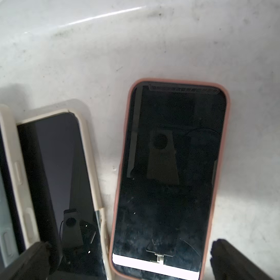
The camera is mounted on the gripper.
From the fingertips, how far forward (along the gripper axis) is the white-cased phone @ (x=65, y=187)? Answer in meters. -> Approx. 0.057 meters.
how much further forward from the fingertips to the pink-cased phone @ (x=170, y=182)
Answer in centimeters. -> Approx. 4.7 centimeters.
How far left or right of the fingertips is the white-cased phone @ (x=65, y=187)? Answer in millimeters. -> Left: 55 millimeters.
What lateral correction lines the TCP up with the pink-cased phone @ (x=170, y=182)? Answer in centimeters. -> Right: 3.1 centimeters.
